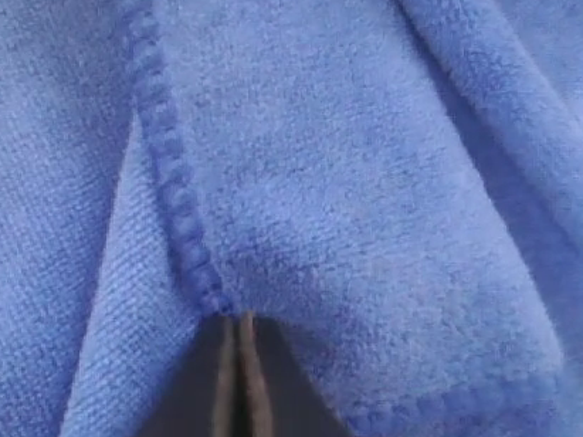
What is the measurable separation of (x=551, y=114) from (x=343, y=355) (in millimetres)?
59

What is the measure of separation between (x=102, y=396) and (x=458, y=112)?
8.4 centimetres

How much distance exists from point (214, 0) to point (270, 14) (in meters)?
0.010

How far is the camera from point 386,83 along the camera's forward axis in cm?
12.9

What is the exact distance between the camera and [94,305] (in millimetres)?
113

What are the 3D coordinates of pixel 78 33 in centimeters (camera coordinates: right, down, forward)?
(-3.8, -3.3, 11.9)

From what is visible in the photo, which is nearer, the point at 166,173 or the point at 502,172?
the point at 166,173

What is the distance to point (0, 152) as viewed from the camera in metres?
0.113

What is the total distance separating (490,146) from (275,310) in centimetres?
5.6

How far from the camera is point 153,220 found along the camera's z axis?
0.115 m

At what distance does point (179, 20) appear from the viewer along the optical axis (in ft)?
0.388

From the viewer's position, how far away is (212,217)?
0.378 feet

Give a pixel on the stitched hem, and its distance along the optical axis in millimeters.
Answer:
(153, 117), 116 millimeters

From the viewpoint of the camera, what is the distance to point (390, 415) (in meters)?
0.125

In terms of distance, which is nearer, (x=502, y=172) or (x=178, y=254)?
(x=178, y=254)

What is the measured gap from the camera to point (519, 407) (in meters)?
0.145

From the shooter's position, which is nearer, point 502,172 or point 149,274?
point 149,274

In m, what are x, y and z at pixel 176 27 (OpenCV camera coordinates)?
(-0.020, -0.033, 0.118)
